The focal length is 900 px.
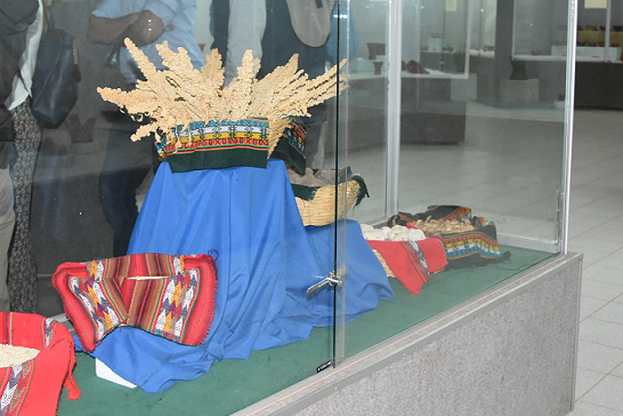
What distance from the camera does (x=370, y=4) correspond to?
2.78 metres

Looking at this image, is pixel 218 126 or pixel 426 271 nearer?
pixel 218 126

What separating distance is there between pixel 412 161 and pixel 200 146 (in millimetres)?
1450

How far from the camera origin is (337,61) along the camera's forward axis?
6.12 feet

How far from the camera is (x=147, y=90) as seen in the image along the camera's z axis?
1.86 metres

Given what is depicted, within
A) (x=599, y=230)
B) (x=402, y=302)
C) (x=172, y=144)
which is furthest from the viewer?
(x=599, y=230)

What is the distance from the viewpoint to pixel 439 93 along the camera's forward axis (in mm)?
3282

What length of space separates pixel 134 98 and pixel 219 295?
0.44m

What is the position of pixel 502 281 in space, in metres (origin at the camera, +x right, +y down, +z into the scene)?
(0.53, 0.20, 2.57)

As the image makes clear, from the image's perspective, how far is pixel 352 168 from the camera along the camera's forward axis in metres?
2.21

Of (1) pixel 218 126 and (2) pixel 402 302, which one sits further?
(2) pixel 402 302

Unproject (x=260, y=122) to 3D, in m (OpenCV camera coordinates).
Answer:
(-0.11, -0.18, 1.87)

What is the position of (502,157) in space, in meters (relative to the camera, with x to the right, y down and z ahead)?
(0.62, -0.17, 2.94)

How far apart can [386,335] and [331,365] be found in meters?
0.24

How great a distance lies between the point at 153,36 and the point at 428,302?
0.97 metres

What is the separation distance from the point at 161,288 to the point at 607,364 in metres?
2.26

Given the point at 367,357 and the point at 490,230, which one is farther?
the point at 490,230

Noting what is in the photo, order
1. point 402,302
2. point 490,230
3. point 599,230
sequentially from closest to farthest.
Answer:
point 402,302
point 490,230
point 599,230

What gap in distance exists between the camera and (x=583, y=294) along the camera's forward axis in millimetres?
4322

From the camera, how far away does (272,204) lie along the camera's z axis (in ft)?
6.34

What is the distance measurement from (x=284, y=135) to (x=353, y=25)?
1.31 feet

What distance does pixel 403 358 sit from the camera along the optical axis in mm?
2051

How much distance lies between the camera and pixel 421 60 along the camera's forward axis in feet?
10.8
